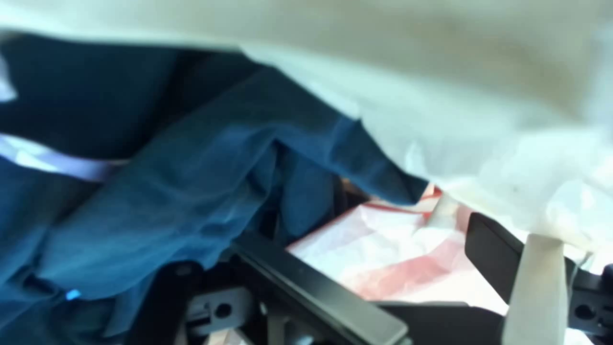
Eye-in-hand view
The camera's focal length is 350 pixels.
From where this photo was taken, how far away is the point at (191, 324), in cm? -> 8
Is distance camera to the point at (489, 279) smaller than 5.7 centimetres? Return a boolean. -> false
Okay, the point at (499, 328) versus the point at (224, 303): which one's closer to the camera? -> point at (499, 328)
